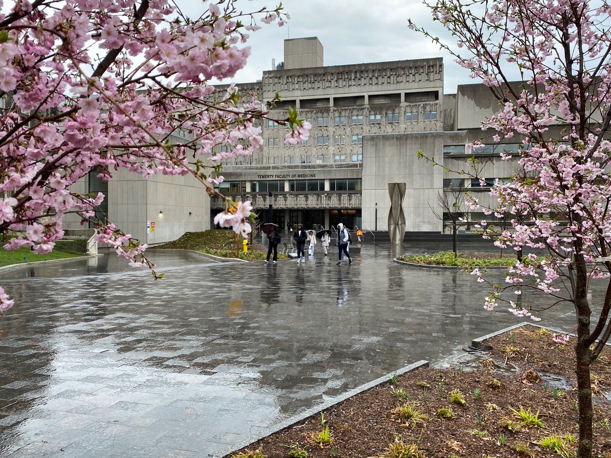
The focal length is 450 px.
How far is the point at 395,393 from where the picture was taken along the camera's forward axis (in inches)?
218

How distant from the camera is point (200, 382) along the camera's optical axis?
634cm

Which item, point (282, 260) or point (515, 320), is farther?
point (282, 260)

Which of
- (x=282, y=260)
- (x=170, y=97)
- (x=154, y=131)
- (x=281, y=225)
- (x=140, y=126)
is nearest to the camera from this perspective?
(x=140, y=126)

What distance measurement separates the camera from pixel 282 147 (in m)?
73.8

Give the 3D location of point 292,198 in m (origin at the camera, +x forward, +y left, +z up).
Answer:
(63.41, 1.85, 4.19)

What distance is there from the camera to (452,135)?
51.8 meters

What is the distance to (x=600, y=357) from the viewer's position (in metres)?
6.97

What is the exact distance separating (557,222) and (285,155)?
68.8m

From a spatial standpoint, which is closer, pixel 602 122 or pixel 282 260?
pixel 602 122

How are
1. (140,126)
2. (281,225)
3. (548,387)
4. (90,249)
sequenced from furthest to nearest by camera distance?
(281,225) → (90,249) → (548,387) → (140,126)

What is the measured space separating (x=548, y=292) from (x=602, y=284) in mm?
12949

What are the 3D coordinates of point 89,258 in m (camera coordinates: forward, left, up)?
(28.74, 13.65, -1.83)

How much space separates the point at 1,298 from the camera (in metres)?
2.91

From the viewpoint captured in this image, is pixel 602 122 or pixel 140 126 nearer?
pixel 140 126

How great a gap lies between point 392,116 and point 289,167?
18.0 m

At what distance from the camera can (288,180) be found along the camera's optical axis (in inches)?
2539

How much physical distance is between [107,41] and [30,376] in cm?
562

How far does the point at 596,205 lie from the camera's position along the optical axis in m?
5.59

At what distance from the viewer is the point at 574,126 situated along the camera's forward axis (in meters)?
5.45

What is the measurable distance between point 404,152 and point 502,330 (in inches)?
1796

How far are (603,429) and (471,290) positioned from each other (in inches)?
402

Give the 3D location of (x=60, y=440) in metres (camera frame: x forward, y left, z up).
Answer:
(4.67, 2.51, -2.18)
